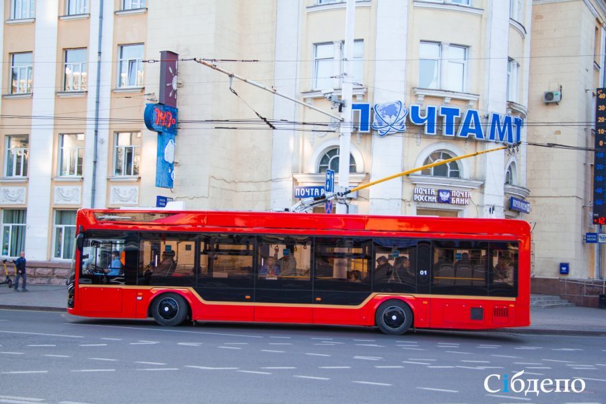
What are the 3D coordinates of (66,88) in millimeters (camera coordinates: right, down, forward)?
(-10389, -4980, 31422)

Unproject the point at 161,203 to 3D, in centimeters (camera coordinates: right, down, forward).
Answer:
(-530, 4, 2677)

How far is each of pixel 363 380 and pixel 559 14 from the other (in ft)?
92.4

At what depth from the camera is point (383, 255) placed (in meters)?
17.8

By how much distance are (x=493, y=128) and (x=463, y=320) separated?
41.7 feet

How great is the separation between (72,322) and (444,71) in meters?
16.8

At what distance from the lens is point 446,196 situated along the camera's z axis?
89.9 feet

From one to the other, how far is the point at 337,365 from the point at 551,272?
76.3 ft

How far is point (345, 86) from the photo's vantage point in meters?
22.4

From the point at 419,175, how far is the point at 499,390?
1719cm

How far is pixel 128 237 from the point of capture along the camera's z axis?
1823 cm

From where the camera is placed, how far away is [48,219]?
3128 cm

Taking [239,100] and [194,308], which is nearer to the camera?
[194,308]

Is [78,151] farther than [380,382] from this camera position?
Yes

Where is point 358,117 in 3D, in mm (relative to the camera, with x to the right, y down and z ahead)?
(2130, -3241, 27453)

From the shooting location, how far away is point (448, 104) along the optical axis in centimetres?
2767

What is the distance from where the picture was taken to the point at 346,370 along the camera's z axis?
38.6ft

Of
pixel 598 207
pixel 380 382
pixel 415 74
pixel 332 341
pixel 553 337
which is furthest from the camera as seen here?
pixel 598 207

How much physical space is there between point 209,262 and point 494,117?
1498cm

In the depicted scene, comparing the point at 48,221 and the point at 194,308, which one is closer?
the point at 194,308

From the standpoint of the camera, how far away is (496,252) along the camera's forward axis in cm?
1762

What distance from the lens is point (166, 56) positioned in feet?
92.0

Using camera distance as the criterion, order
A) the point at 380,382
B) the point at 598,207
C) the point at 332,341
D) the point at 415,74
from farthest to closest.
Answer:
the point at 598,207 > the point at 415,74 > the point at 332,341 > the point at 380,382
